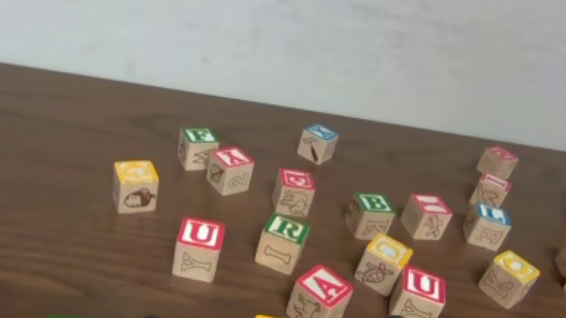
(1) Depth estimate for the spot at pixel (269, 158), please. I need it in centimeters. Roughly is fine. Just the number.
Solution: 51
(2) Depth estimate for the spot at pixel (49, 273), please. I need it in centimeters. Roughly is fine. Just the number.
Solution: 30
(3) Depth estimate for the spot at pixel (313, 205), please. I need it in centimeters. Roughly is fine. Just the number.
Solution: 45
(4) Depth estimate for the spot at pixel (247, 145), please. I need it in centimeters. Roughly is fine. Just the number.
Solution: 52
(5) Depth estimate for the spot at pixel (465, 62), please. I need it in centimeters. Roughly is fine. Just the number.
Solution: 64
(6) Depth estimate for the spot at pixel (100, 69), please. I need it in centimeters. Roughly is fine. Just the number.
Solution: 58
